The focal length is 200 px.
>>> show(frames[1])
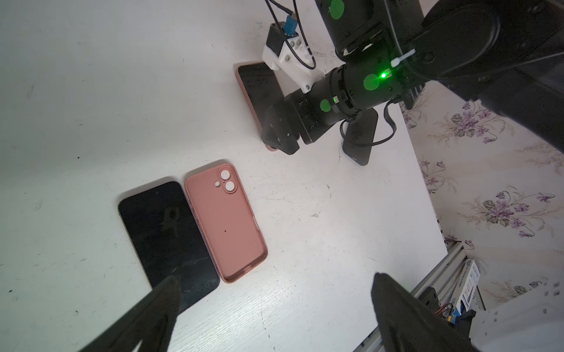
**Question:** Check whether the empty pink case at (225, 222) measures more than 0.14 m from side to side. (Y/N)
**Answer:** N

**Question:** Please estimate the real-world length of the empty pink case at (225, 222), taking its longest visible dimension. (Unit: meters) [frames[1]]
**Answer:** 0.154

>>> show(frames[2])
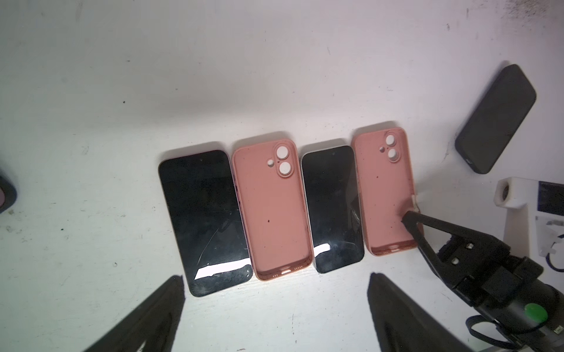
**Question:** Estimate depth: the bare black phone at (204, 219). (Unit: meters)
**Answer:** 0.218

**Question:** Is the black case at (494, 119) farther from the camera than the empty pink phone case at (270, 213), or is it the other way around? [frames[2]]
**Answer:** black case

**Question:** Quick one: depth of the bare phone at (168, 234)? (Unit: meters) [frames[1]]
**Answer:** 0.252

